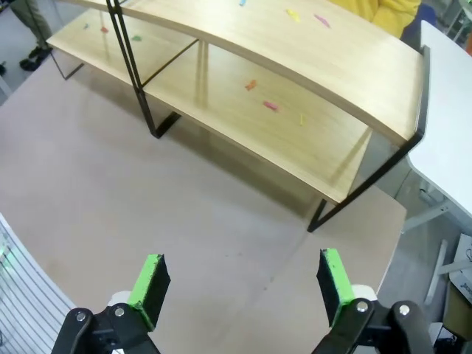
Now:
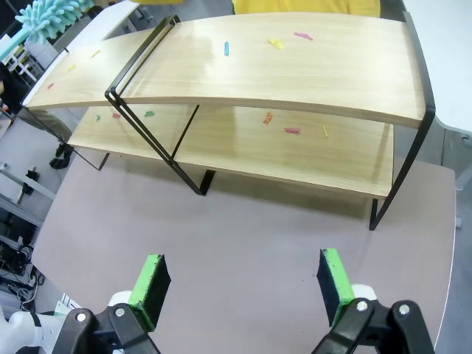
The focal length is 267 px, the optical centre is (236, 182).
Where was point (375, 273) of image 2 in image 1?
[298, 273]
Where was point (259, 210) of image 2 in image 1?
[207, 172]
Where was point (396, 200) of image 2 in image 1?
[343, 213]
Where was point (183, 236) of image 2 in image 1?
[122, 171]
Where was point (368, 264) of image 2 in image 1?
[294, 262]
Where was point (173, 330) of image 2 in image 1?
[83, 263]
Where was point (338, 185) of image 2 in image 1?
[296, 174]
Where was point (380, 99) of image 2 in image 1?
[374, 105]
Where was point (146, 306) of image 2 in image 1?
on the gripper
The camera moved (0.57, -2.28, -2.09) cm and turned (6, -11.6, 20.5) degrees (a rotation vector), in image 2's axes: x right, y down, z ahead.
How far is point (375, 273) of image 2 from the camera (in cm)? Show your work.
Match in image 1: (298, 273)
Lens distortion: too large to triangulate
Depth by eye ≈ 45.5 cm
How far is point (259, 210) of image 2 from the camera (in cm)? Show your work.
Match in image 1: (207, 172)
Lens distortion: small
With the camera's turn undone = (207, 172) rotated by (-6, 11.6, -20.5) degrees = (263, 201)
Disparity in y = 201 − 210 = -9 px, too small to triangulate
Depth by eye ≈ 58.8 cm
